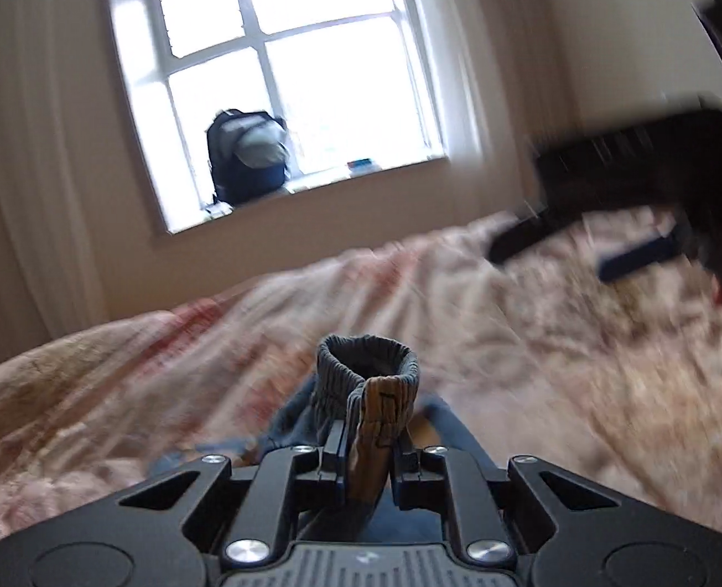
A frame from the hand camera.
Estimate the distance between the camera and the spot at pixel [280, 119]. Give it in metres. Answer: 1.68 meters
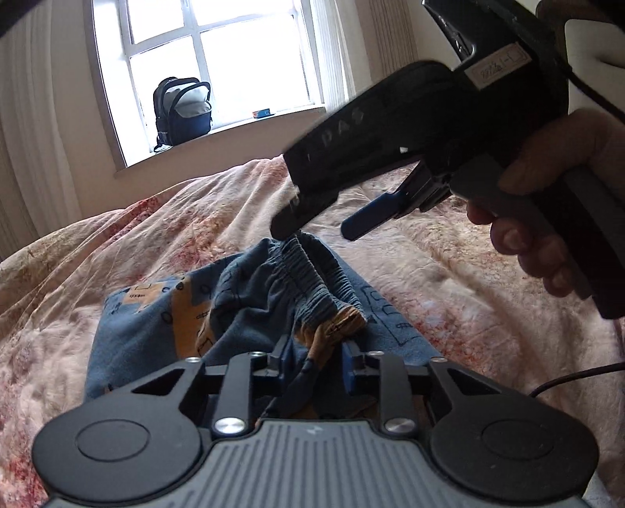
Estimate the distance between the camera and the spot at pixel [424, 45]. Give it in metres. Answer: 1.22 meters
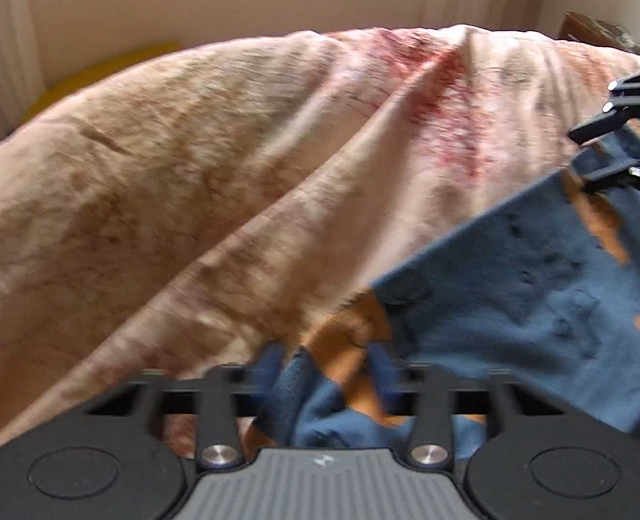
Estimate the distance between the camera and the spot at pixel [396, 44]. Give it in metres. Answer: 0.27 meters
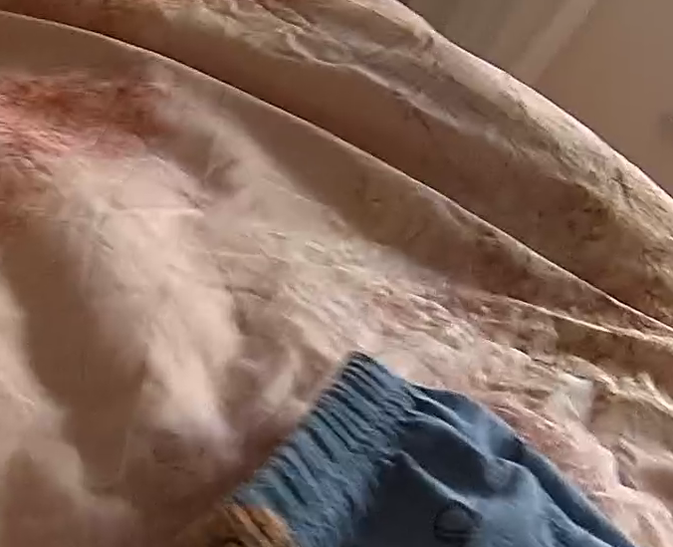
Estimate the distance between the camera and the spot at pixel [413, 200]. Give it in metres. Answer: 0.37 meters
